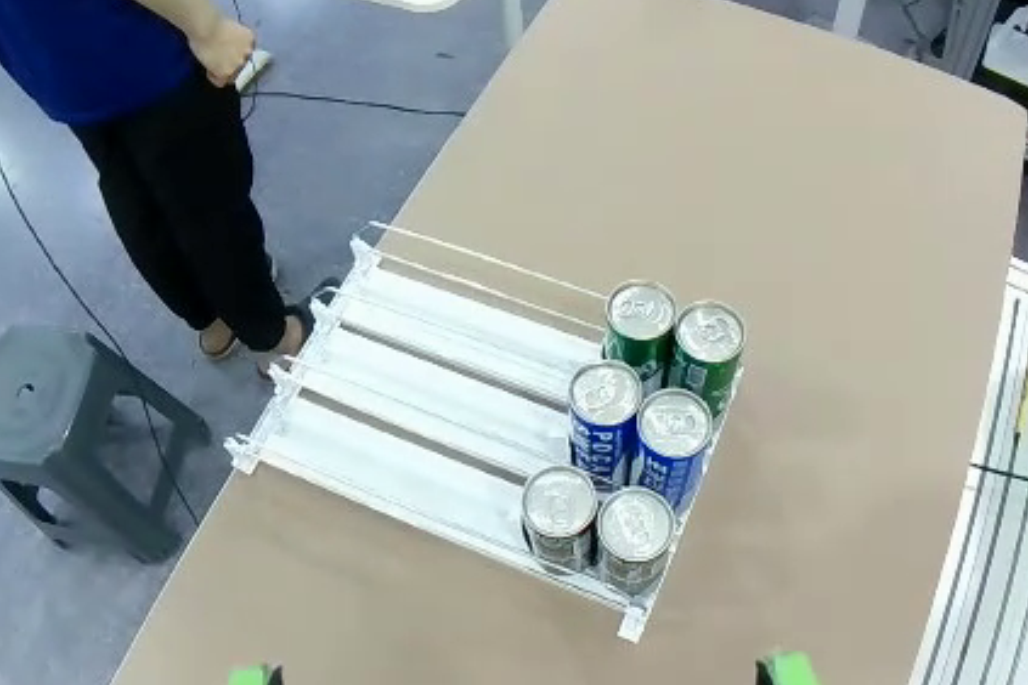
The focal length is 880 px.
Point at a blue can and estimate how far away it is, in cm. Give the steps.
Position in the image: (603, 392)
Edge pixels: (572, 425), (635, 425)
Size in the image = 635 − 572 = 63 px
Physical size ≈ 4.3 cm
Distance = focal length × physical size / size in the image = 880 × 4.3 / 63 = 60.1 cm
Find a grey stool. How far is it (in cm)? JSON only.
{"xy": [47, 387], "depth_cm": 135.1}
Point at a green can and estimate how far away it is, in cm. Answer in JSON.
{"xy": [710, 336], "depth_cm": 61.3}
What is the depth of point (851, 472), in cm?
71.0
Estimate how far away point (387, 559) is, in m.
0.704
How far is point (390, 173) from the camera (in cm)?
210.5
